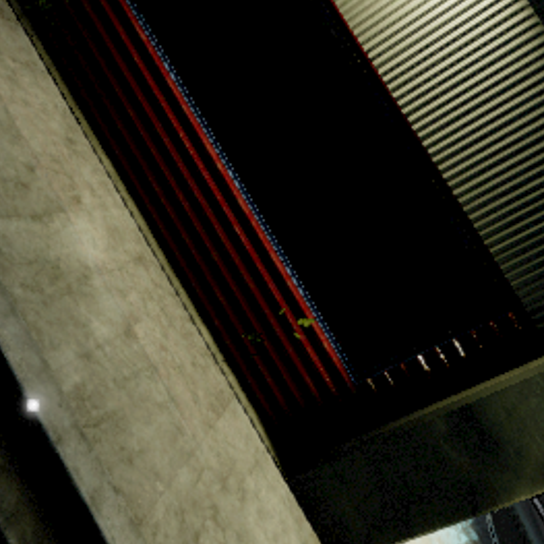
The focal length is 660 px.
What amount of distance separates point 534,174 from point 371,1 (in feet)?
6.66

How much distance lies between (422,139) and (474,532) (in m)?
10.4

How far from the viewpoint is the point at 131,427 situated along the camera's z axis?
4.18 metres

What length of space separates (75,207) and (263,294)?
2.21 m

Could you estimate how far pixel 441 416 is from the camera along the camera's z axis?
6.23 m

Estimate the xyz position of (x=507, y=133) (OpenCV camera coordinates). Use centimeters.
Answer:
(190, -117, 606)

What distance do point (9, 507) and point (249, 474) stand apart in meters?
2.68

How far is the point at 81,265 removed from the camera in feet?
15.3

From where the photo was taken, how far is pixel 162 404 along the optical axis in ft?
15.5

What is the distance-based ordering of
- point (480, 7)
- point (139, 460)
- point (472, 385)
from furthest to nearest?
point (472, 385) > point (480, 7) > point (139, 460)

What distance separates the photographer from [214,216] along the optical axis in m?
6.55

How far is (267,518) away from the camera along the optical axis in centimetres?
541

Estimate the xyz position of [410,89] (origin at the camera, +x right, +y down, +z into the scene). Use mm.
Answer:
(1140, -1594, 6130)

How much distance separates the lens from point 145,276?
18.6ft

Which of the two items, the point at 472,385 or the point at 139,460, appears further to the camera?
the point at 472,385

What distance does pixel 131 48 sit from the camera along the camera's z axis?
646 centimetres

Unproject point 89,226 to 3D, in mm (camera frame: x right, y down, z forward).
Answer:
(-1480, -370, 5141)

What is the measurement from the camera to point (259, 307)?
260 inches

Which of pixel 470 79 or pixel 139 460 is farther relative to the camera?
pixel 470 79

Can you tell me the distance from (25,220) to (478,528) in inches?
524

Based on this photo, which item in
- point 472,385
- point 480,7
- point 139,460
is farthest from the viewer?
point 472,385

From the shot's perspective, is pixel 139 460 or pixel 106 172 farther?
pixel 106 172

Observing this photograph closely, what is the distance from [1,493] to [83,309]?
1538mm
